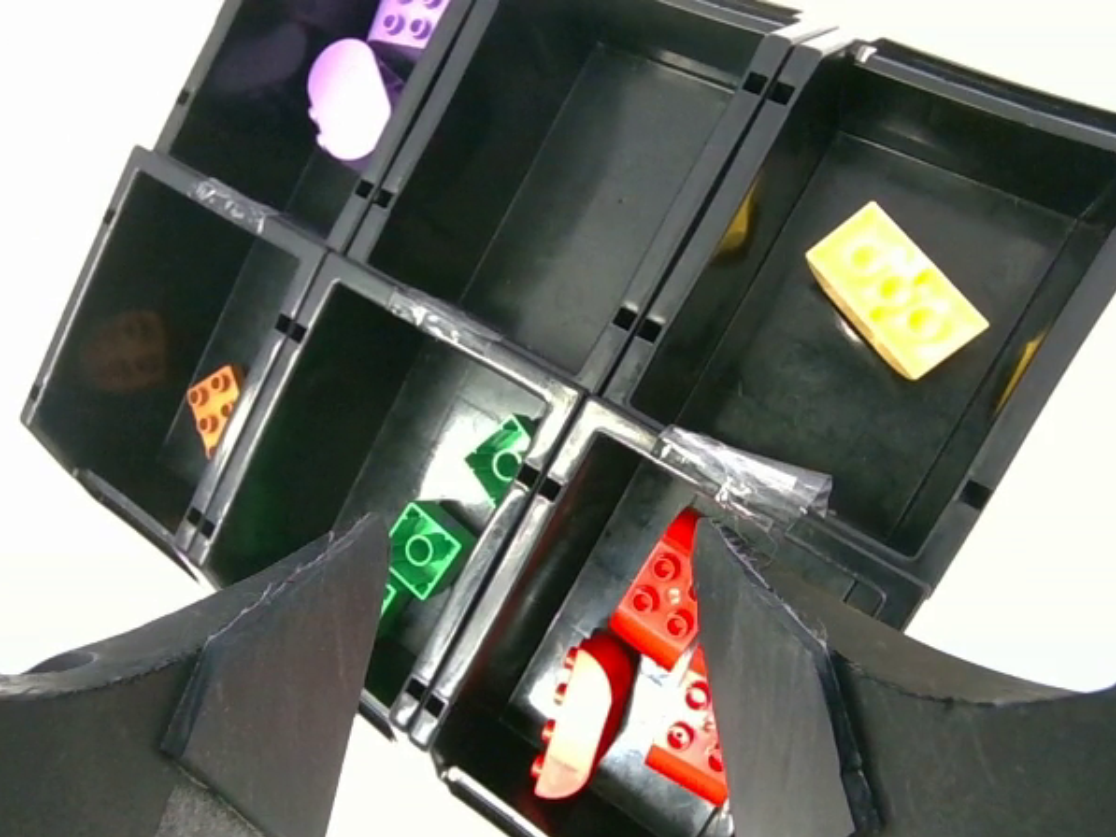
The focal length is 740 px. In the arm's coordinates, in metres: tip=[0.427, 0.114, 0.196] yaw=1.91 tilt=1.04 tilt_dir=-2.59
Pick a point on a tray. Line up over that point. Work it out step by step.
Tray: at (586, 400)
Going straight down, the gripper lands at: (694, 537)
Gap right in the image ≈ -0.019 m
Gap up in the image ≈ 0.045 m
Image right, in the arm's axes = (cos(yaw), sin(yaw)) = (cos(1.91), sin(1.91)) = (-0.333, 0.943)
Image up, in the arm's axes = (-sin(yaw), cos(yaw)) = (-0.943, -0.333)
Move = gap right × image right + gap up × image up = -0.019 × (-0.333, 0.943) + 0.045 × (-0.943, -0.333) = (-0.036, -0.033) m
Goal = tip + move = (0.427, 0.114) + (-0.036, -0.033) = (0.391, 0.081) m
Length of the move = √((-0.036)² + (-0.033)²) = 0.049 m
Lined up already (within 0.02 m)? 0.049 ≥ 0.02, so no
